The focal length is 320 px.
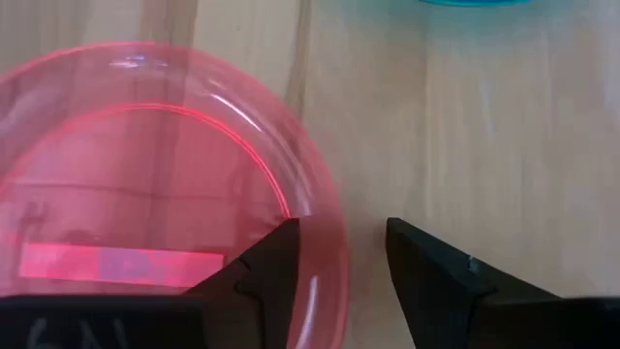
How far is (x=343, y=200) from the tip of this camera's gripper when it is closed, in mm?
11

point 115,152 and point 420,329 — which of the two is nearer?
point 420,329

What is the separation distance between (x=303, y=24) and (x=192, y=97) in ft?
0.173

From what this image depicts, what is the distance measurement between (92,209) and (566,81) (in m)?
0.184

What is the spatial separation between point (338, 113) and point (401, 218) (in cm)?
4.5

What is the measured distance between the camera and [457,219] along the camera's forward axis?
0.110 metres

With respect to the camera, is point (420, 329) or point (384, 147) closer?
point (420, 329)

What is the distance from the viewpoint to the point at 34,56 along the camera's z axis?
12.7 centimetres

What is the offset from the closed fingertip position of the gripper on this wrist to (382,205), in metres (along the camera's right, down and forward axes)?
(0.015, -0.008, 0.003)

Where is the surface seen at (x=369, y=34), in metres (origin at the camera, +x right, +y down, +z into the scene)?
(0.023, -0.056, 0.122)

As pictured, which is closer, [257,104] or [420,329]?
[420,329]

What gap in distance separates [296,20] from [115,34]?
7.5 centimetres

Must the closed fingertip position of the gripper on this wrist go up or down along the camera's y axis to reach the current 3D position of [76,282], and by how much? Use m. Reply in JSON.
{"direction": "down", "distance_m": 0.020}

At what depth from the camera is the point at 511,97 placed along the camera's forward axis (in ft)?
0.379

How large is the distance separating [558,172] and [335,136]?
0.265 ft

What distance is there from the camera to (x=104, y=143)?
0.120 m

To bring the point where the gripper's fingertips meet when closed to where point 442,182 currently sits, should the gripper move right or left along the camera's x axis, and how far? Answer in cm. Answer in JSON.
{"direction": "right", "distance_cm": 3.6}

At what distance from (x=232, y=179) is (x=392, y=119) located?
0.064 metres

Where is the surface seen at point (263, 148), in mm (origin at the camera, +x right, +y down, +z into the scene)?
(-18, -10, 117)

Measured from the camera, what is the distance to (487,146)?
0.113 meters

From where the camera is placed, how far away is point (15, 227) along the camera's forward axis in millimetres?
116

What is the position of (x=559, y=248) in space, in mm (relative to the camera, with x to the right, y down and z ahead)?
(85, 25, 107)

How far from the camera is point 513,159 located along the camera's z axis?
11.2cm

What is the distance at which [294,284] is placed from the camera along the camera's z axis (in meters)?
0.090

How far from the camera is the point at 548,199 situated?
0.109 metres
